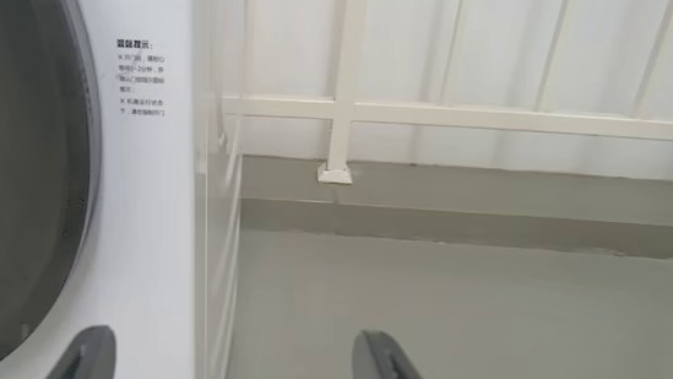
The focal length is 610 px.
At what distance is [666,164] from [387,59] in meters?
0.67

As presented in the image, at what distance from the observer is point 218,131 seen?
0.51m

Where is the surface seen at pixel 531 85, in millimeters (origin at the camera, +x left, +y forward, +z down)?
(-380, 1341, -205)

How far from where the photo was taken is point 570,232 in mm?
1273

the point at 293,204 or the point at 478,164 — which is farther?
the point at 478,164

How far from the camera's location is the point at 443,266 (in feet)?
3.82

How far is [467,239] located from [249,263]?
1.468ft

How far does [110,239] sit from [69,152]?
7.9cm

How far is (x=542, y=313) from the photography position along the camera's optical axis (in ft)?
3.45

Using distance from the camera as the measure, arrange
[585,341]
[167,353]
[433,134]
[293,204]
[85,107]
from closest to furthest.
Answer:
[85,107]
[167,353]
[585,341]
[293,204]
[433,134]

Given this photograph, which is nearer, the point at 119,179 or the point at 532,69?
the point at 119,179

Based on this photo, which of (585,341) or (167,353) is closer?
(167,353)

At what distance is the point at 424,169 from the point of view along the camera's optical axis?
1438 millimetres

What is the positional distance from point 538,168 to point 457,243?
0.34 meters

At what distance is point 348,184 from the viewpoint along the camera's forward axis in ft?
4.28

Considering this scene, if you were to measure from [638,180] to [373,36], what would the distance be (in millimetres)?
680

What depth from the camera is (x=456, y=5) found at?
126.6 centimetres

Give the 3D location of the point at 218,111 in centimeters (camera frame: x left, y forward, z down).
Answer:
(9.7, 49.5, -6.4)

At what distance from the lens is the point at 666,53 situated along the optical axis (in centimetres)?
126.7

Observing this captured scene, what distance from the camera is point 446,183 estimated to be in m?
1.36

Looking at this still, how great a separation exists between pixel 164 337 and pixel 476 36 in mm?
1030

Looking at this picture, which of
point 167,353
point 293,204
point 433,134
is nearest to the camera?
point 167,353

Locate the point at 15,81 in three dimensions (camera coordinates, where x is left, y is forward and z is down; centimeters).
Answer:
(18.7, 33.4, -6.5)
